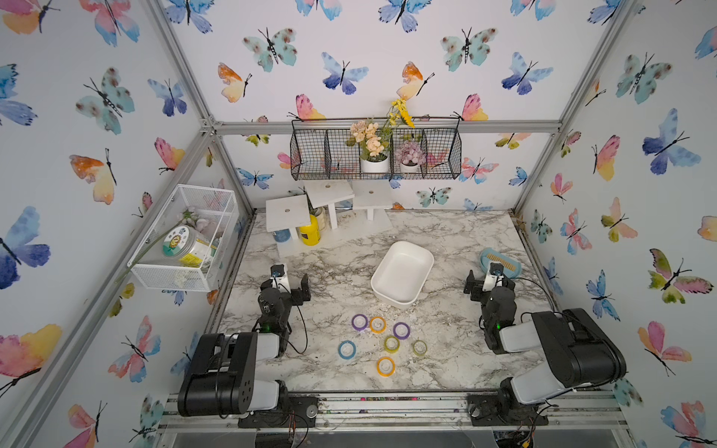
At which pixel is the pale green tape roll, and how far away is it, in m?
(419, 347), 0.864 m
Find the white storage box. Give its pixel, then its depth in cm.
(402, 276), 102.2 cm
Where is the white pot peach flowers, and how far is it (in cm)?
(372, 139), 82.0 cm
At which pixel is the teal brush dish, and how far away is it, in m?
(511, 267), 1.039 m
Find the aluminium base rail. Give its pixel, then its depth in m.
(542, 410), 0.693 m
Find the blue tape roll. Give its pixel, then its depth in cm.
(340, 353), 85.0 cm
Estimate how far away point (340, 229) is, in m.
1.155
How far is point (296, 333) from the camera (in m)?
0.899
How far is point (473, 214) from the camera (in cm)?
122.7
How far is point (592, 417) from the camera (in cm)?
74.8
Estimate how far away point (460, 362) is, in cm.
84.2
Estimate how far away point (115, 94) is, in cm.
64.2
